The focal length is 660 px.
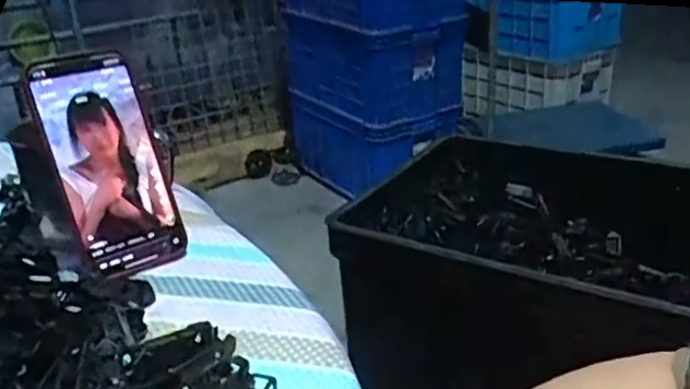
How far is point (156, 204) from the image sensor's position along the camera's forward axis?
0.49 metres

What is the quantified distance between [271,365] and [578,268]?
76.2 cm

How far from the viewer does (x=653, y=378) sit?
1.016 ft

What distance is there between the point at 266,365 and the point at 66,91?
249 millimetres

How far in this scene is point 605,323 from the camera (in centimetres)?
84.3

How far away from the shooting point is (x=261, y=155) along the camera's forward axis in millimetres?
2834

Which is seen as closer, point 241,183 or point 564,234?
point 564,234

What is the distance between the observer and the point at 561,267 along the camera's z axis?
3.295 ft

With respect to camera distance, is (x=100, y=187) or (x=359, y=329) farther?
(x=359, y=329)

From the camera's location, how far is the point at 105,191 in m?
0.47

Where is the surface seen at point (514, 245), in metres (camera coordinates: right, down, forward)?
(0.264, 0.079, 1.022)

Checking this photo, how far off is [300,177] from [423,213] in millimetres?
1841

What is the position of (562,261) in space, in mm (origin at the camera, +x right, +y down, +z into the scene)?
(331, 102, 1000)

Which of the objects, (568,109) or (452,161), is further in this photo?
(568,109)

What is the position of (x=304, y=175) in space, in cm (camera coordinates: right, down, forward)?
(-17.2, -8.0, 275.7)

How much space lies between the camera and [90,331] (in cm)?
35.9

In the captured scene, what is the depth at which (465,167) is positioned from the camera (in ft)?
3.72

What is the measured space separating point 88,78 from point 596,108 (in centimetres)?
251.6

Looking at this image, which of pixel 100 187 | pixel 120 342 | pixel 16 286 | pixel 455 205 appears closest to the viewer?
pixel 120 342

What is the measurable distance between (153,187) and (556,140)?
7.808ft

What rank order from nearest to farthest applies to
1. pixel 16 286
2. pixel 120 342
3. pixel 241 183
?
pixel 120 342
pixel 16 286
pixel 241 183

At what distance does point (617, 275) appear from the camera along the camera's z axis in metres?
1.03

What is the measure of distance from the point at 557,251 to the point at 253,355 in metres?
0.73
